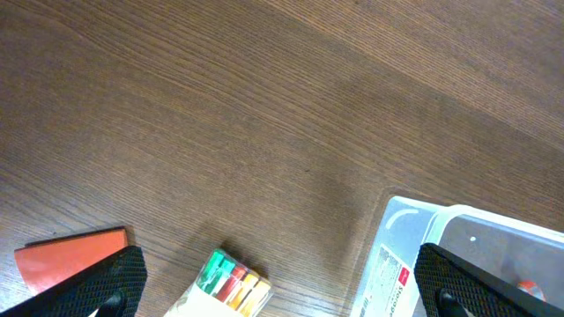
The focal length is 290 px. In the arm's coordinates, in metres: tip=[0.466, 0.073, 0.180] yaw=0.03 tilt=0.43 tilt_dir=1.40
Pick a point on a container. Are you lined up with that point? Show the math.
Container: at (509, 246)
Spot straight below the gripper: (263, 185)
Offset right in the picture ≈ 0.273 m
Offset up in the picture ≈ -0.068 m
Picture right, in the arm's axes = (cos(yaw), sin(yaw)) = (cos(0.03), sin(0.03)) = (1.000, 0.030)
Picture up, in the arm's axes = (-sin(yaw), cos(yaw)) = (-0.030, 1.000)
Move = offset right * picture right + offset up * picture up = 0.273 * (1.000, 0.030) + (-0.068) * (-0.030, 1.000) = (0.275, -0.060) m
New position = tip + move = (0.466, 0.073) + (0.275, -0.060) = (0.741, 0.013) m
Length of the move = sqrt(0.275^2 + (-0.060)^2) = 0.281 m
Lined up (within 0.02 m)? 0.281 >= 0.02, so no
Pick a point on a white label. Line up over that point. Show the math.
White label: at (384, 296)
Spot straight below the gripper: (263, 185)
Offset right in the picture ≈ 0.099 m
Offset up in the picture ≈ -0.084 m
Picture right, in the arm's axes = (cos(yaw), sin(yaw)) = (cos(0.03), sin(0.03)) = (1.000, 0.030)
Picture up, in the arm's axes = (-sin(yaw), cos(yaw)) = (-0.030, 1.000)
Move = offset right * picture right + offset up * picture up = 0.099 * (1.000, 0.030) + (-0.084) * (-0.030, 1.000) = (0.102, -0.081) m
New position = tip + move = (0.466, 0.073) + (0.102, -0.081) = (0.568, -0.008) m
Length of the move = sqrt(0.102^2 + (-0.081)^2) = 0.130 m
Lined up to begin with (within 0.02 m)? 0.130 >= 0.02, so no
